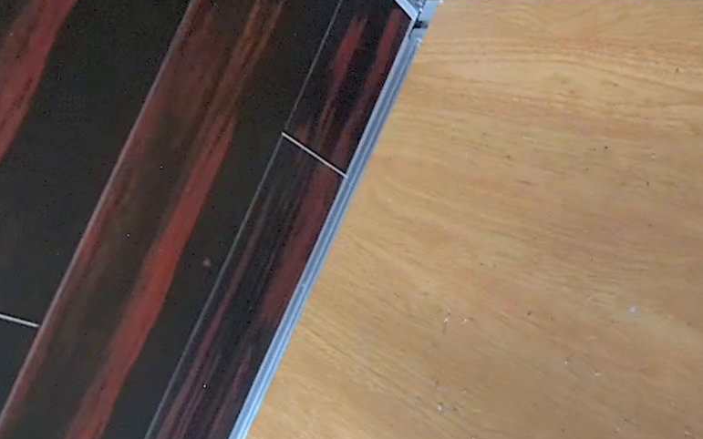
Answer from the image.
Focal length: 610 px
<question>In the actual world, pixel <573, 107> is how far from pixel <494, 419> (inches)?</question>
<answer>That's roughly 8.6in.</answer>
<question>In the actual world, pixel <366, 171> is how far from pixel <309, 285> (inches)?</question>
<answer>That's roughly 4.5in.</answer>
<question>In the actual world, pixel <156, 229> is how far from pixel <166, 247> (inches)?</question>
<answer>That's roughly 0.6in.</answer>
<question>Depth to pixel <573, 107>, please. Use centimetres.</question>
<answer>I'd estimate 44.1cm.</answer>
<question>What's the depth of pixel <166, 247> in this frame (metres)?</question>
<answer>0.603m.</answer>
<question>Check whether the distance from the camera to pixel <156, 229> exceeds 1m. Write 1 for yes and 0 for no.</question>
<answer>0</answer>
